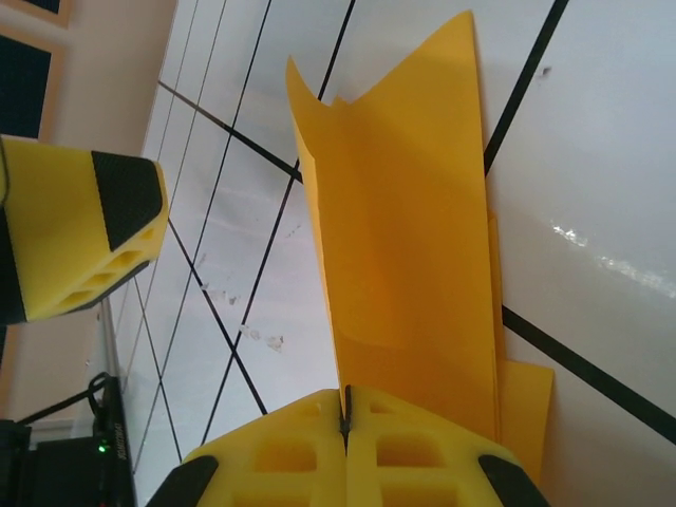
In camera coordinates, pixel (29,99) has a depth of 48.2 cm.
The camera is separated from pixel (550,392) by 8.9 cm.
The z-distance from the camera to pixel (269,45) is 23.9 cm.
